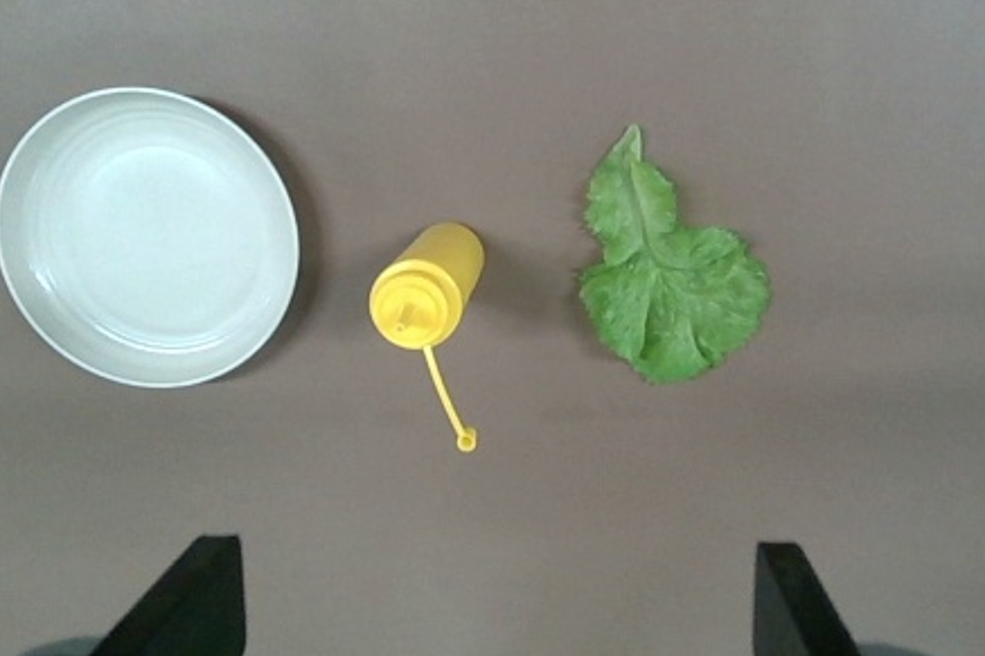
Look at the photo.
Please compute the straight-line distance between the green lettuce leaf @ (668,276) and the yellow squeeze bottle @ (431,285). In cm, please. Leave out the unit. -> 19.0
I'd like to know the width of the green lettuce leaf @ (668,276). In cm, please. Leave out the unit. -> 9.4
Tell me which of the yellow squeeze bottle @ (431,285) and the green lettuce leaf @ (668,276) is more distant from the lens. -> green lettuce leaf
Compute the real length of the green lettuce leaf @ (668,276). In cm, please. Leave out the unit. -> 14.3
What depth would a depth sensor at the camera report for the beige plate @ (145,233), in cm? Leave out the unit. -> 58.1
